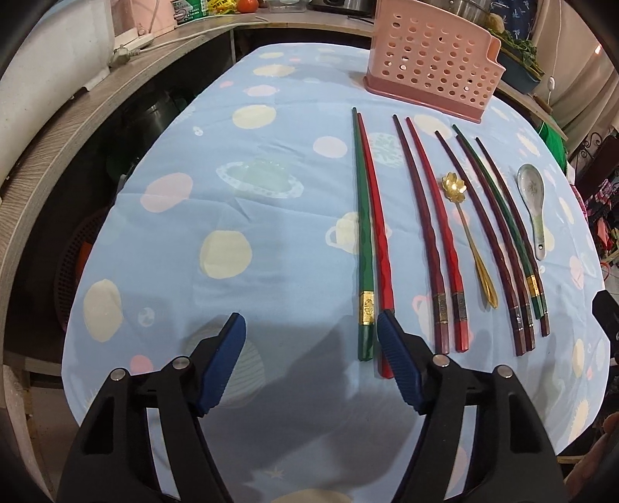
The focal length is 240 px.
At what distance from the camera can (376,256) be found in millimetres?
148

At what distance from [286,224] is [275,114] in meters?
0.136

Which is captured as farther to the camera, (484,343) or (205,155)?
(205,155)

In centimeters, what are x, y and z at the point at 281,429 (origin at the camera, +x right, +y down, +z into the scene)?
(-1.6, 9.6, 10.1)

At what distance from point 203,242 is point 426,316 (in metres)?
0.150

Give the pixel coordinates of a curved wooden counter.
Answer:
[77, 112]

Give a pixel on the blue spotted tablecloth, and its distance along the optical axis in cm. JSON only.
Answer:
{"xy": [247, 247], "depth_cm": 14.6}

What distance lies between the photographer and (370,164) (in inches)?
7.13

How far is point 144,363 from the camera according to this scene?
108 millimetres

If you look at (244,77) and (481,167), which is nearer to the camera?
(481,167)

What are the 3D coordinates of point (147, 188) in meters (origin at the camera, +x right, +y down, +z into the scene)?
(-0.140, -0.054, 0.165)

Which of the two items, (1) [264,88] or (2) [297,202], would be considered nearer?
(2) [297,202]

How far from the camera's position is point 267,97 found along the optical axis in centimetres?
22.9

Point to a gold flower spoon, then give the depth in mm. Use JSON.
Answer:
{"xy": [466, 231], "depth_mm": 161}

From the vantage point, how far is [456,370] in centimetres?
6.4

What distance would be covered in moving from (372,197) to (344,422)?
5.84 inches

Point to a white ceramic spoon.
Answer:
[533, 204]

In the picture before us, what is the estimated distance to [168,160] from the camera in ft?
0.591

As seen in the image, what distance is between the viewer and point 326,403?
0.109m

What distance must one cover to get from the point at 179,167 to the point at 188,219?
0.061 metres

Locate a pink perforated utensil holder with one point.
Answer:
(431, 58)

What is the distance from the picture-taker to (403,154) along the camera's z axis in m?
0.194
